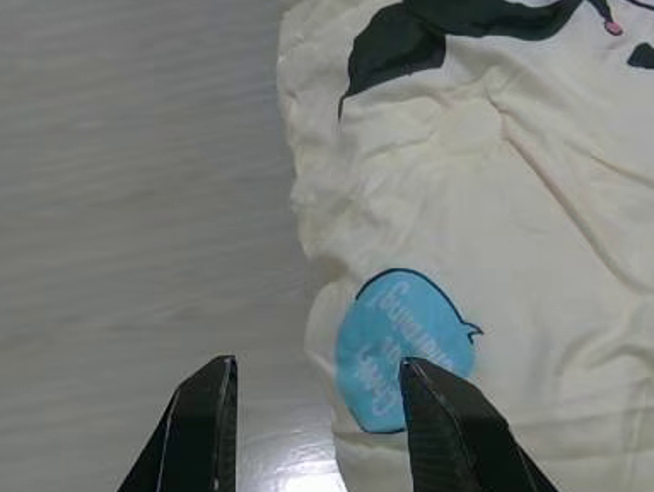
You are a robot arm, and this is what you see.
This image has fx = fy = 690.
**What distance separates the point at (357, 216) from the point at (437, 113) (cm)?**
7.0 cm

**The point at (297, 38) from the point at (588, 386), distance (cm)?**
28.9 cm

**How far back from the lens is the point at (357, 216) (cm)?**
39.2 cm

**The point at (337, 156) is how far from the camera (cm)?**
41.8 cm

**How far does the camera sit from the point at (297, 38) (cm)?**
47.5 cm

